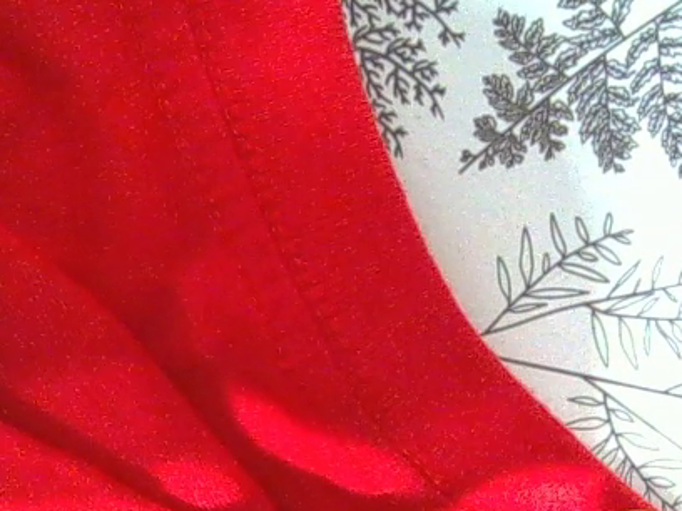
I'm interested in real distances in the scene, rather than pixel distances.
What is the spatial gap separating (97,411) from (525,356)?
66 mm

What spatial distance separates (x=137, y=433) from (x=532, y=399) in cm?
6.0

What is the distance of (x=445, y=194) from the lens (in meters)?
0.099

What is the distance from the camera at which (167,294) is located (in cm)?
8.9

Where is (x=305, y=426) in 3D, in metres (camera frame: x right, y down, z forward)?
(-0.005, 0.025, 0.096)

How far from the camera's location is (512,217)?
102 millimetres

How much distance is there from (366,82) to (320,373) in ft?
0.137

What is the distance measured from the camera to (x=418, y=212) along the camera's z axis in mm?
98

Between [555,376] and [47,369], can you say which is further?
[555,376]

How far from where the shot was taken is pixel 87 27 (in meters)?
0.082

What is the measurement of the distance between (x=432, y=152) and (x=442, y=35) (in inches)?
0.63

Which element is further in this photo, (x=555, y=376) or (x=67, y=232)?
(x=555, y=376)

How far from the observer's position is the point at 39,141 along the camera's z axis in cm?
8.3

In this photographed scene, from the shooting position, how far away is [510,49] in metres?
0.098

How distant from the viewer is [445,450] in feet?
0.332

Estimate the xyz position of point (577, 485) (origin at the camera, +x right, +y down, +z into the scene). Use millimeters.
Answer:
(38, 37, 107)

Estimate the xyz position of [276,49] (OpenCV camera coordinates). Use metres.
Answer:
(-0.009, -0.027, 0.088)

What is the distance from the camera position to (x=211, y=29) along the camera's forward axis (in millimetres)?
86

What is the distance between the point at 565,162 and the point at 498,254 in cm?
1.7

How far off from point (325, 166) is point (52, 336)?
0.044m
